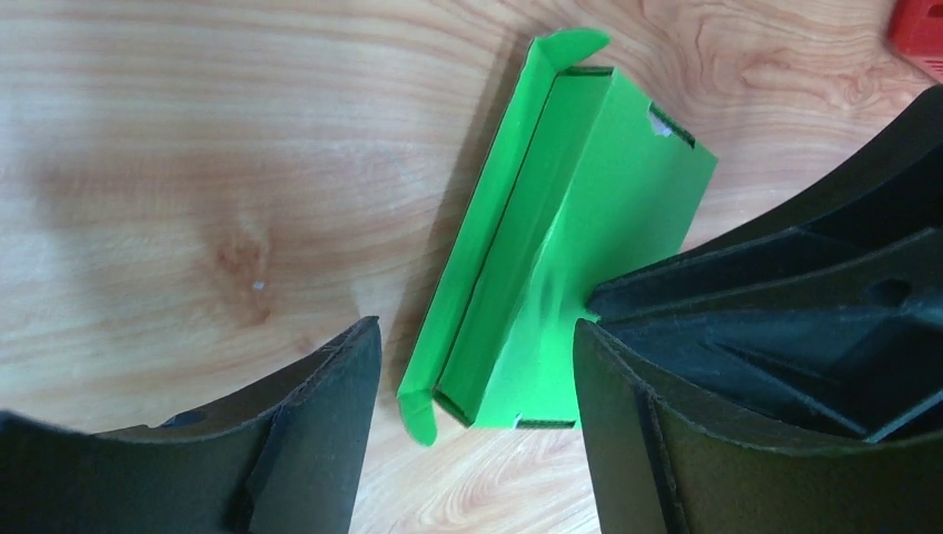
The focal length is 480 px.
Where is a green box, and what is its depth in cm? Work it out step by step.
Position in the image: (594, 180)
Edges: (497, 427), (631, 84)
Span in the image = √((631 − 497)² + (427 − 84)²) = 368 px
Real span ≈ 12.5 cm
Distance = focal length × real span ÷ span in the image = 480 × 12.5 ÷ 368 = 16.3 cm
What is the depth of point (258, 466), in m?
0.067
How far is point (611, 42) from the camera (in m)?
0.180
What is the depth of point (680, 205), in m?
0.192
